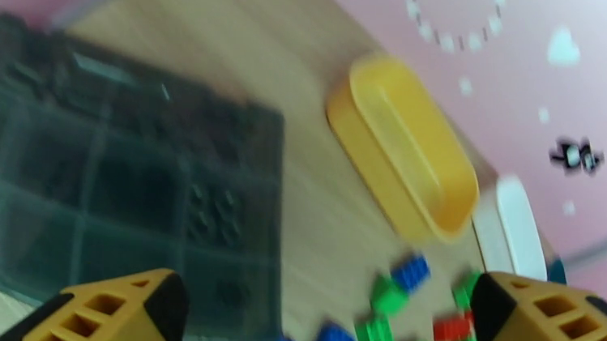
Q1. For a narrow frame that holds only half the photo, left or right, which half should go in so the yellow bin near <405, 147> is included? Return JSON.
A1. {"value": "right"}

Q2. If this photo were printed and then turned round through a half circle, which side would the dark grey compartment organizer box near <121, 191> be on, right or left? Return JSON.
A2. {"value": "right"}

